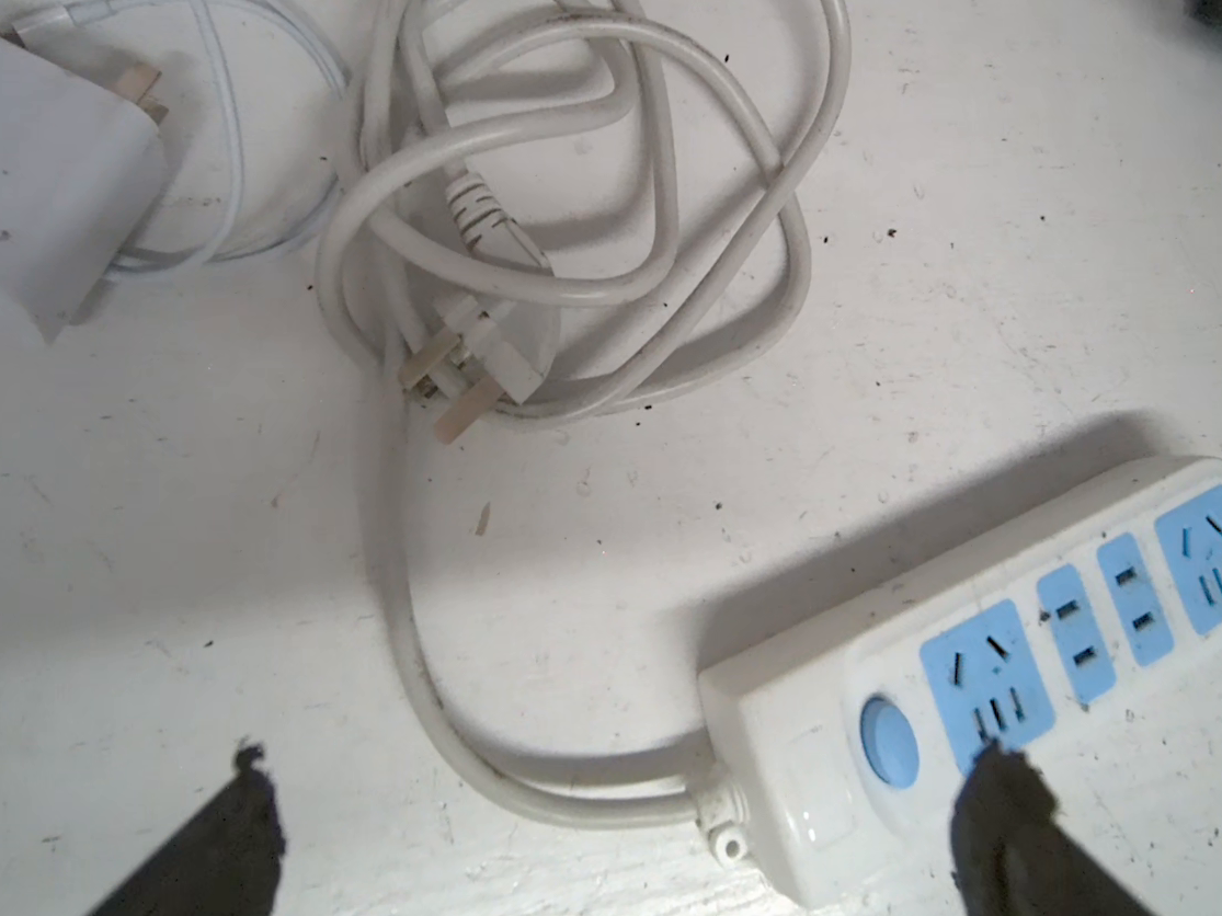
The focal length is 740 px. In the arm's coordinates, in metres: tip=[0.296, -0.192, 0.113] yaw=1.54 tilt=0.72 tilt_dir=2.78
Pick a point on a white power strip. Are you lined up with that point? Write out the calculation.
White power strip: pixel (1087, 602)
Where the gripper would land if it went straight down: (495, 674)
Gap right in the image ≈ 0.163 m
Gap up in the image ≈ 0.015 m
Image right, in the arm's axes = (cos(yaw), sin(yaw)) = (cos(1.54), sin(1.54)) = (0.031, 1.000)
Image up, in the arm's axes = (-sin(yaw), cos(yaw)) = (-1.000, 0.031)
Move = gap right · image right + gap up · image up = 0.163 · (0.031, 1.000) + 0.015 · (-1.000, 0.031) = (-0.010, 0.163) m
Goal = tip + move = (0.296, -0.192) + (-0.010, 0.163) = (0.286, -0.029) m
Length of the move = √((-0.010)² + 0.163²) = 0.163 m
Lined up (within 0.02 m)? 0.163 ≥ 0.02, so no
